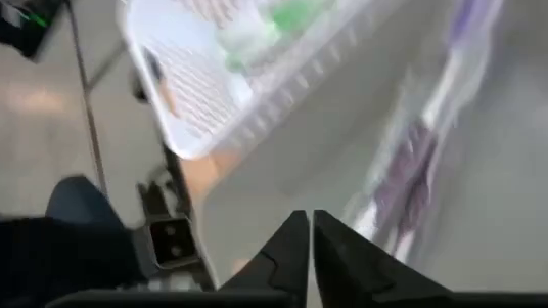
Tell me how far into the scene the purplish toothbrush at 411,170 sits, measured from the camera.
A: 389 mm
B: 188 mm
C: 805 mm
B
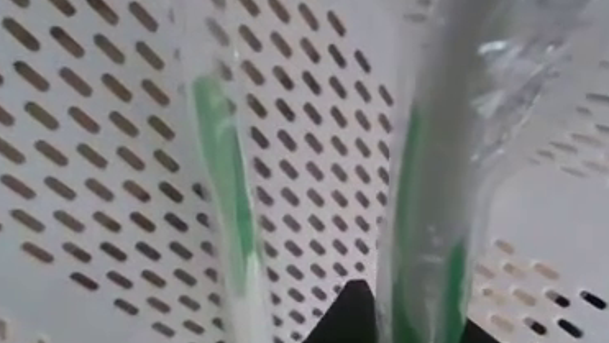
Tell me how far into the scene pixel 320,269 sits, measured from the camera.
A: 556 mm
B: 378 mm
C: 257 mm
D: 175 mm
D
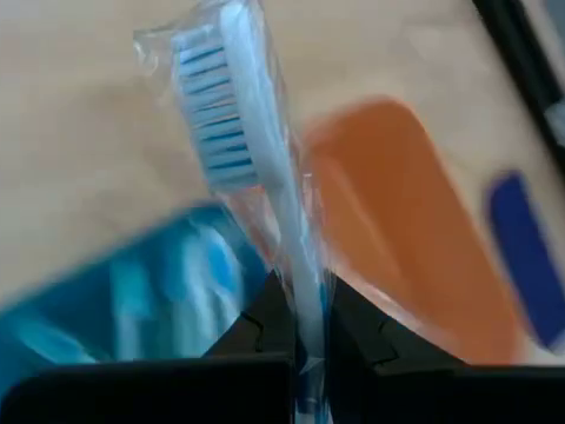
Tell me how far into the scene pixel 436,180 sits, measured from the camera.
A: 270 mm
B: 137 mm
A
